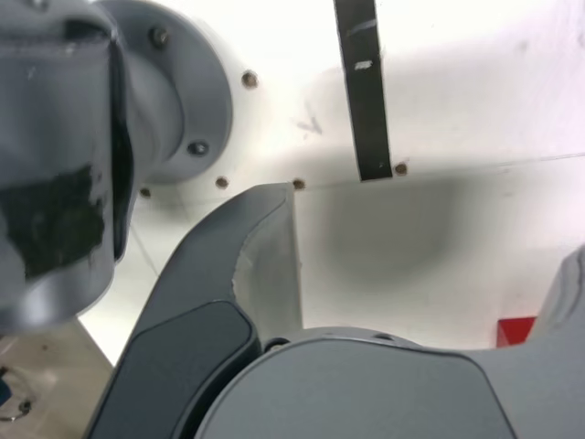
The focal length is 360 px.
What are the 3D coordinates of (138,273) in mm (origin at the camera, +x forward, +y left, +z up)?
(297, 126, -45)

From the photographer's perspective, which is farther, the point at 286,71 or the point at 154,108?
the point at 286,71

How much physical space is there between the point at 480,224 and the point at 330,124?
11.8 centimetres

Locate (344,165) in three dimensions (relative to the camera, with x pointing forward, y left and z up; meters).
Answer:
(0.220, -0.034, 0.034)

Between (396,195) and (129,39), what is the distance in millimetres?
173

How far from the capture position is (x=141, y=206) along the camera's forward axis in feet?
0.85

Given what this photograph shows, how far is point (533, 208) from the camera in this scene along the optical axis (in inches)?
8.64

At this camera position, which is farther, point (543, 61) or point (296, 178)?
point (296, 178)

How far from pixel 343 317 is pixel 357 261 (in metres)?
0.06

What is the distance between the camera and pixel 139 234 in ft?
0.90

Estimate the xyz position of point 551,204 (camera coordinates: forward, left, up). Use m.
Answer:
(0.216, -0.160, 0.010)

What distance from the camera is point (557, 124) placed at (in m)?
0.19

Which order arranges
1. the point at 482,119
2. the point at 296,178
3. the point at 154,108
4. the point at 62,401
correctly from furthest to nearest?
the point at 62,401 > the point at 296,178 > the point at 482,119 > the point at 154,108

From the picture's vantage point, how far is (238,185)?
238 millimetres

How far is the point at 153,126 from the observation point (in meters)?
0.17

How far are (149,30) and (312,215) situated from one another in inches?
5.58

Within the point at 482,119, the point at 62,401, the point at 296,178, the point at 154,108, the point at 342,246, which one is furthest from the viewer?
the point at 62,401

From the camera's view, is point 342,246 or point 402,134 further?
point 342,246

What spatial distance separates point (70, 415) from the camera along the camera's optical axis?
83.01 inches

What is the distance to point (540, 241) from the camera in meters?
0.23

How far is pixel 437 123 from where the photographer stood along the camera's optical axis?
0.654ft

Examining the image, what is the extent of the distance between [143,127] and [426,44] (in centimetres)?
14.4
